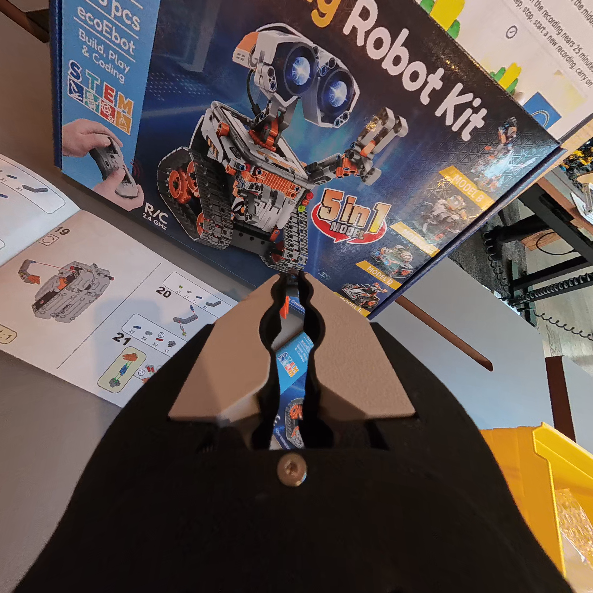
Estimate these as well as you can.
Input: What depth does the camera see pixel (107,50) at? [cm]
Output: 16.4 cm
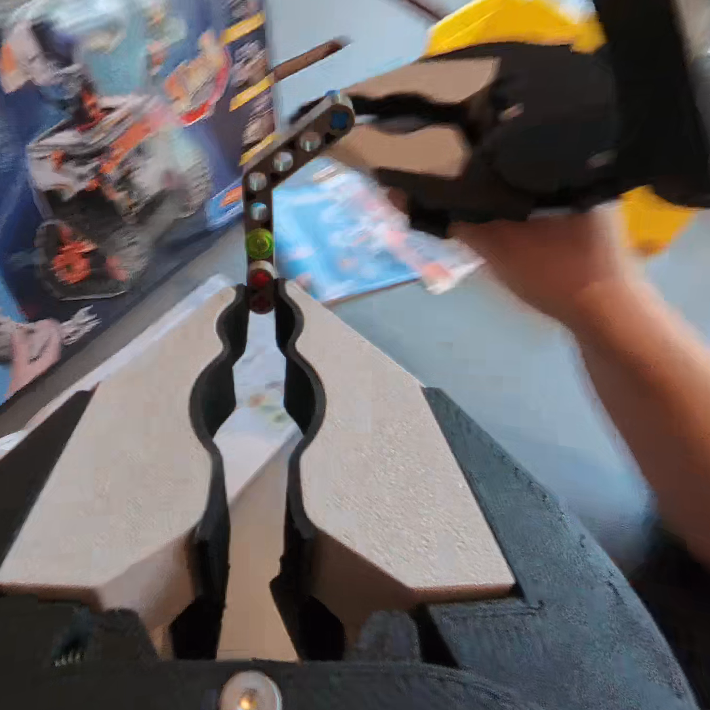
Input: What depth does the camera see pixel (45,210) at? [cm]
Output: 26.0 cm
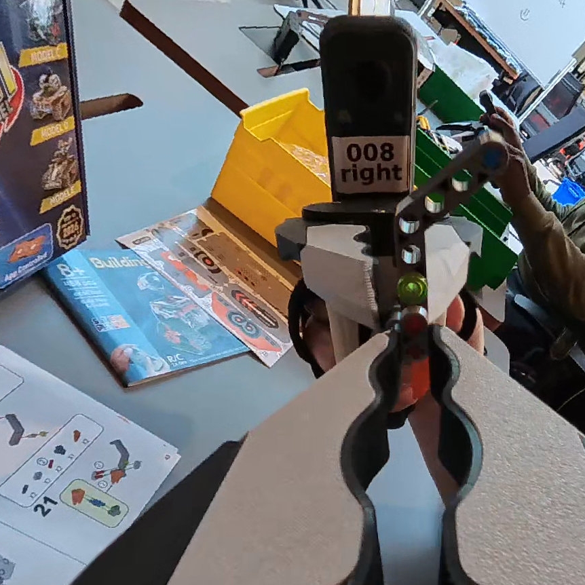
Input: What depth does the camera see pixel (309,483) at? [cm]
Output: 8.4 cm
